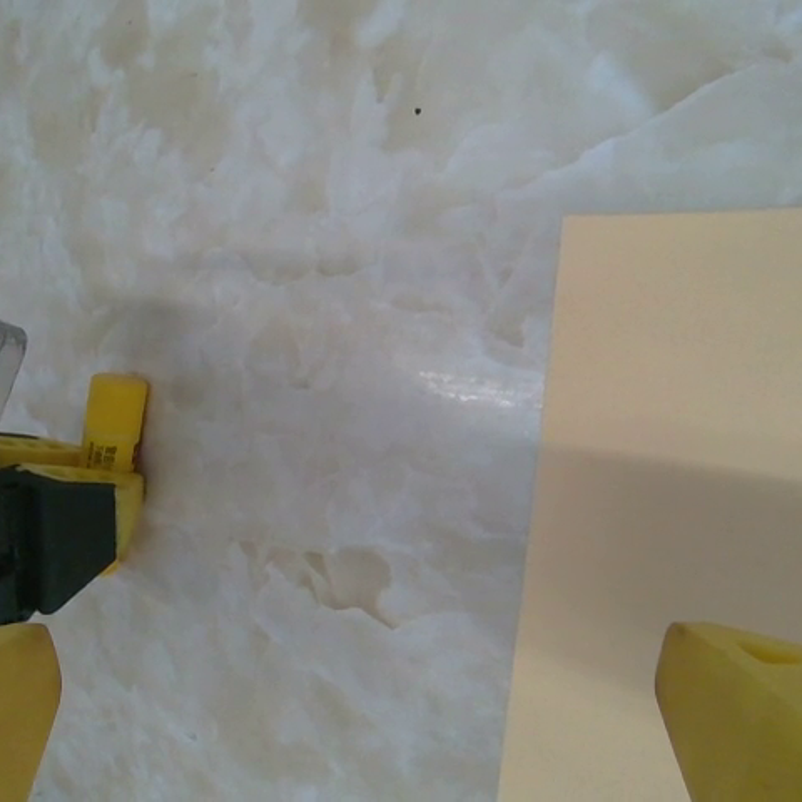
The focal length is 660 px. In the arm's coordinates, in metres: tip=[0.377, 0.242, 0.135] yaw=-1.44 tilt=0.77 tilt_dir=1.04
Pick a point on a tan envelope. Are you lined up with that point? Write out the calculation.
Tan envelope: at (722, 468)
Where the gripper would land if lowered straight down: (610, 525)
Offset right in the image ≈ 0.029 m
Offset up in the image ≈ 0.018 m
Image right, in the arm's axes = (cos(yaw), sin(yaw)) = (cos(-1.44), sin(-1.44)) = (0.130, -0.991)
Image up, in the arm's axes = (-sin(yaw), cos(yaw)) = (0.991, 0.130)
Move = offset right × image right + offset up × image up = 0.029 × (0.130, -0.991) + 0.018 × (0.991, 0.130) = (0.022, -0.026) m
New position = tip + move = (0.377, 0.242) + (0.022, -0.026) = (0.399, 0.216) m
Length of the move = √(0.022² + (-0.026)²) = 0.034 m
Lined up (within 0.02 m)? 0.034 ≥ 0.02, so no
